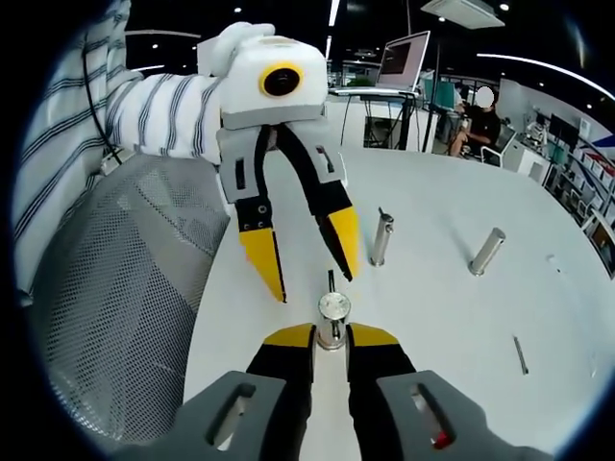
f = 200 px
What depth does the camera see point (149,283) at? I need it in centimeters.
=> Roughly 15.9 cm.
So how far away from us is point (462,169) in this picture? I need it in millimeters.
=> Roughly 455 mm.
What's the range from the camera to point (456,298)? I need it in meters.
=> Roughly 0.178 m.
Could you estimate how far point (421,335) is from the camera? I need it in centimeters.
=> Roughly 15.4 cm.
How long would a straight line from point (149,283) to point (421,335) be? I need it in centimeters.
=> Roughly 28.3 cm.
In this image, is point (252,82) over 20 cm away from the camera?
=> No.
